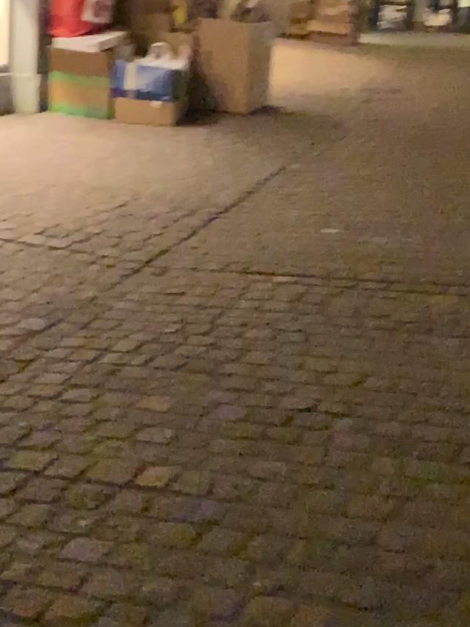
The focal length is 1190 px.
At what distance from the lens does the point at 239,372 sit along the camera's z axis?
137 inches

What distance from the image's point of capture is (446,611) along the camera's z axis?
227cm

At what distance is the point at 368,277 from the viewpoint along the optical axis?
169 inches

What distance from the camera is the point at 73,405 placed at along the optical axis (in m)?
3.28

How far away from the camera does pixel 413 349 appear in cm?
359

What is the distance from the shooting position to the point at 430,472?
282cm

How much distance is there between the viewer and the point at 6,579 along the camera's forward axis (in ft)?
8.08

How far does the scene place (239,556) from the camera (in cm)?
250
